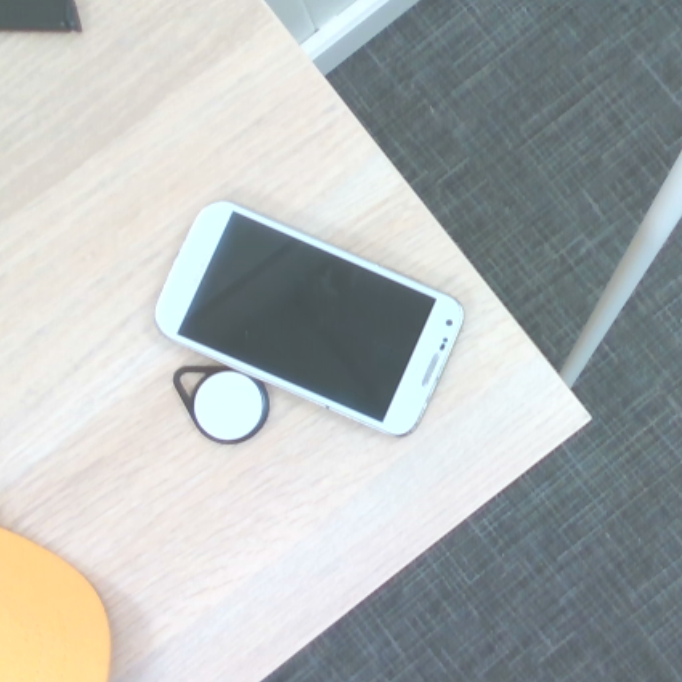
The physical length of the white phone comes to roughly 0.126 metres.
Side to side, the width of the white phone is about 0.065 metres.
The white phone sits 0.421 metres from the camera.
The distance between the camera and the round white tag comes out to 0.422 metres.
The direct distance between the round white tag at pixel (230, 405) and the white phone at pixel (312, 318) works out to 0.052 metres.
